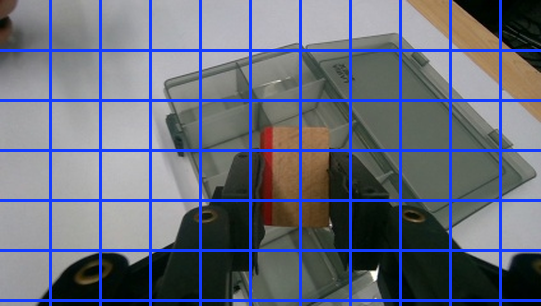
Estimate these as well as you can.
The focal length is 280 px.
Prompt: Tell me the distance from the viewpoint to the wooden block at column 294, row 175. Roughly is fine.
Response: 8 centimetres

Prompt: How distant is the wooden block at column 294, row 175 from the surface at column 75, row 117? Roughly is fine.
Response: 25 centimetres

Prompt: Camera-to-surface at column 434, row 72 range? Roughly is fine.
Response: 29 centimetres

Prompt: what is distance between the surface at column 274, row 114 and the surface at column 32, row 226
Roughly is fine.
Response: 21 centimetres

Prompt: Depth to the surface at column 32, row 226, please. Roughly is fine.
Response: 21 centimetres

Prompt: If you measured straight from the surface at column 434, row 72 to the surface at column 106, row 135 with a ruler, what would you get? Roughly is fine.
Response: 33 centimetres

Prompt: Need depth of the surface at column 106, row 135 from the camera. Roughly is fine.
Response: 24 centimetres

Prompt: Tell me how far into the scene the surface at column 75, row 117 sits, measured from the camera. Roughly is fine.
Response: 25 centimetres

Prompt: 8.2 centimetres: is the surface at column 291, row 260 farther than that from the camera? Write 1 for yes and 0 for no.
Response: 1

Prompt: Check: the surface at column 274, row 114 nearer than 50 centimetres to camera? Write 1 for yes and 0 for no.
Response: 1

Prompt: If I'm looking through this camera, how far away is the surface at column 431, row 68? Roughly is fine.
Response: 30 centimetres

